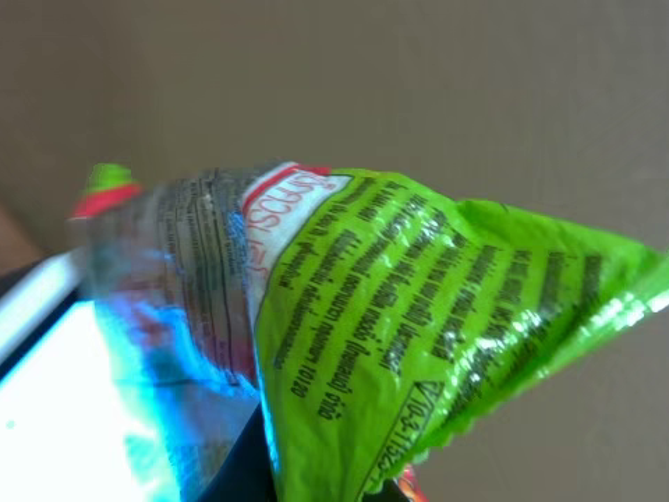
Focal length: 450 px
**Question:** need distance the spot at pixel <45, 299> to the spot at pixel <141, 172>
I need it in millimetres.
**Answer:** 87 mm

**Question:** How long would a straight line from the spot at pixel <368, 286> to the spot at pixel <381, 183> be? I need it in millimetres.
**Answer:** 20 mm

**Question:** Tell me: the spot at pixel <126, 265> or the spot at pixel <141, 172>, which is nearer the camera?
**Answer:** The spot at pixel <126, 265>

